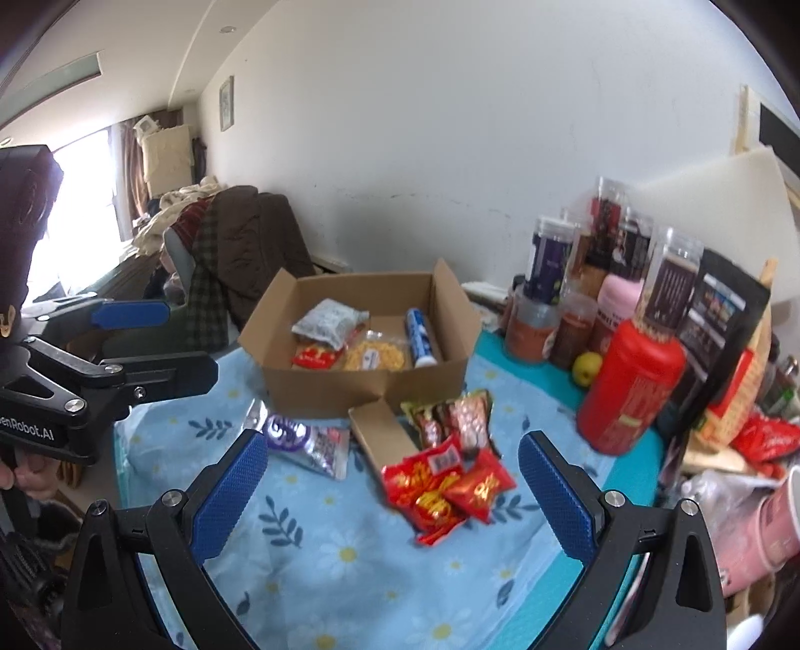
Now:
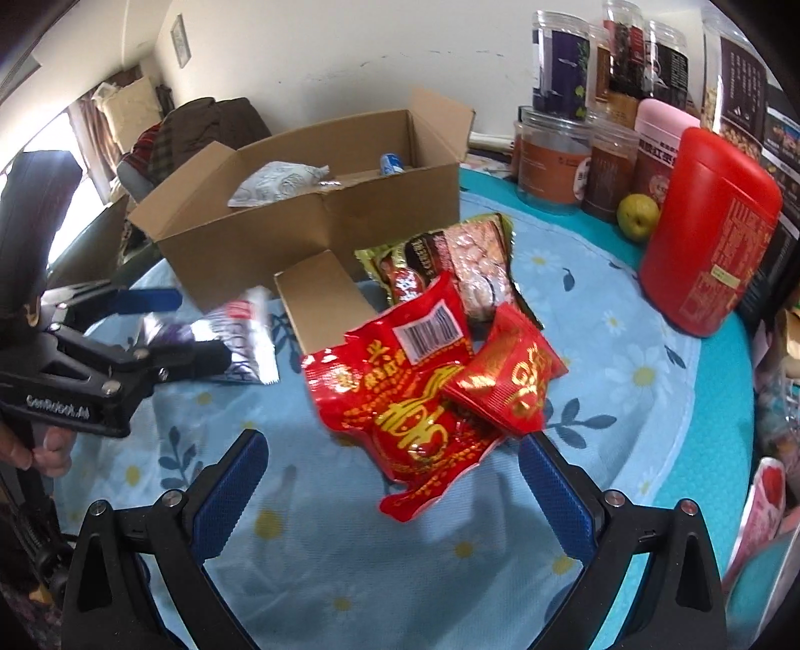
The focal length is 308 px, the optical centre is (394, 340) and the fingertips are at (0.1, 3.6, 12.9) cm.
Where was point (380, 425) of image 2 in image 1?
[418, 502]
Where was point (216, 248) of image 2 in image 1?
[309, 385]
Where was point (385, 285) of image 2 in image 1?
[418, 427]
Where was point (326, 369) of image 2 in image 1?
[393, 475]
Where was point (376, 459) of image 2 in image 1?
[413, 520]
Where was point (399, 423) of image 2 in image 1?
[428, 501]
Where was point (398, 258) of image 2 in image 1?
[427, 414]
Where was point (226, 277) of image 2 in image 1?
[311, 403]
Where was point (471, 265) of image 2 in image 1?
[468, 423]
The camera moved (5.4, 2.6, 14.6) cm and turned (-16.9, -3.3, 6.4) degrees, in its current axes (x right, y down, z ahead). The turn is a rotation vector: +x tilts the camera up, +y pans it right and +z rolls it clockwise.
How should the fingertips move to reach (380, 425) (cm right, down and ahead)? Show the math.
Same point in image 1: (418, 502)
Lens distortion: too large to triangulate
Depth ≈ 12.9 cm
Right of the camera = (x - centre x) * depth / focal length = (380 - 394) * 12.9 / 308 = -0.6 cm
Down from the camera = (y - centre y) * depth / focal length = (425 - 340) * 12.9 / 308 = 3.6 cm
From the fingertips = (right, down, depth) - fingertips = (-0.6, 3.6, 12.9) - (0.1, 3.6, 12.9) = (-0.7, 0.0, 0.0) cm
If I closed now, would that point be between the fingertips? yes
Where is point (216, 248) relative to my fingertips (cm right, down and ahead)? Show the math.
Same point in image 1: (309, 385)
Lens distortion: too large to triangulate
Depth ≈ 18.8 cm
Right of the camera ≈ -12.8 cm
Down from the camera ≈ -6.6 cm
From the fingertips = (right, down, depth) - fingertips = (-12.8, -6.6, 18.8) - (0.1, 3.6, 12.9) = (-12.9, -10.2, 5.9) cm
If I closed now, would that point be between the fingertips? no
